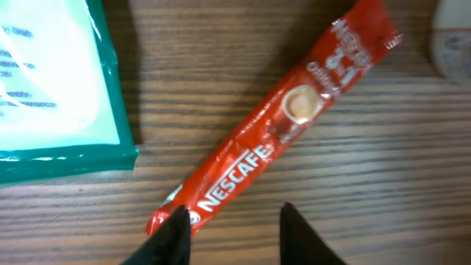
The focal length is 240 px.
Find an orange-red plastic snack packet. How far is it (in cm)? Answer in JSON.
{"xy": [360, 37], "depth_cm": 9.3}
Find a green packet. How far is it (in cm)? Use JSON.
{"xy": [66, 137], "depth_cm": 9.7}
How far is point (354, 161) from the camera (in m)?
0.14
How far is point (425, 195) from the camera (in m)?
0.17
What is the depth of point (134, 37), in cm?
9.5
